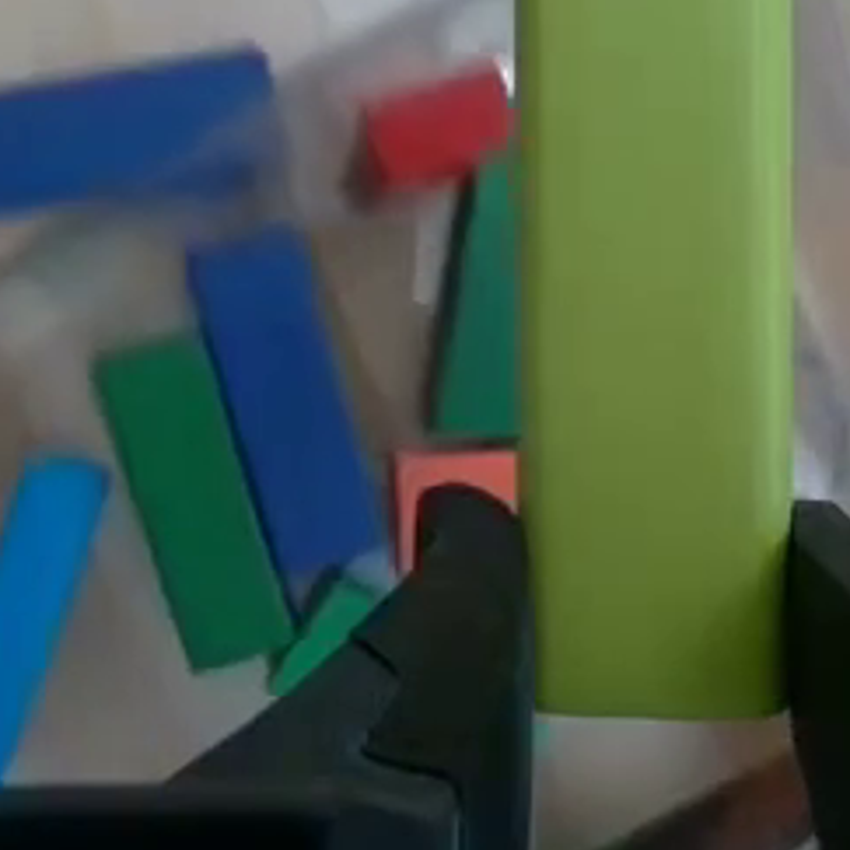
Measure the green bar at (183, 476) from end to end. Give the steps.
Real span ≈ 7.3 cm
Opposite edges: (143, 346), (241, 660)
Span in pixels = √((241 − 143)² + (660 − 346)²) = 329 px
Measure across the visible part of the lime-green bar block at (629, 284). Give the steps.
Real span ≈ 2.2 cm
Opposite edges: (523, 286), (789, 282)
Span in pixels = √((789 − 523)² + (286 − 282)²) = 266 px
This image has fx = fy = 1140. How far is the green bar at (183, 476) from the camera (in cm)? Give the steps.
Depth = focal length × real span / span in pixels = 1140 × 7.3 / 329 = 25.3 cm
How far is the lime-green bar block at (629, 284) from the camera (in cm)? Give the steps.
Depth = focal length × real span / span in pixels = 1140 × 2.2 / 266 = 9.4 cm
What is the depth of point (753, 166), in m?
0.095
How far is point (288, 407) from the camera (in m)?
0.250
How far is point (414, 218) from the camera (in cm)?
27.2
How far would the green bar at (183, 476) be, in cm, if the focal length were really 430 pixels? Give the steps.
Depth = focal length × real span / span in pixels = 430 × 7.3 / 329 = 9.5 cm
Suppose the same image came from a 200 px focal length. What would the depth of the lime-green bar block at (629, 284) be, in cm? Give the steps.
Depth = focal length × real span / span in pixels = 200 × 2.2 / 266 = 1.7 cm
